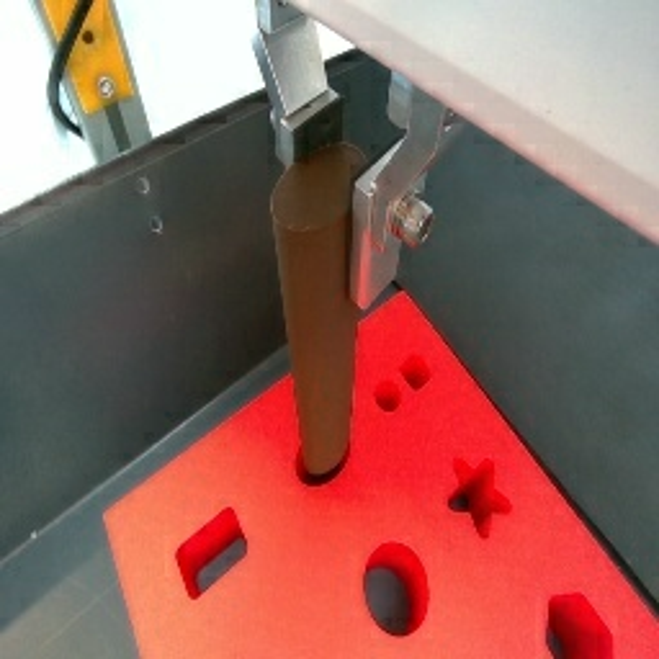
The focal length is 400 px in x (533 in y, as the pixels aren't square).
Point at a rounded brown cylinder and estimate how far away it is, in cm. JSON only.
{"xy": [312, 202], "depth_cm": 12.7}
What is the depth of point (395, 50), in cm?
7.9
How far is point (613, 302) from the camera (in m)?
0.271
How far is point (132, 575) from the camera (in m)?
0.213
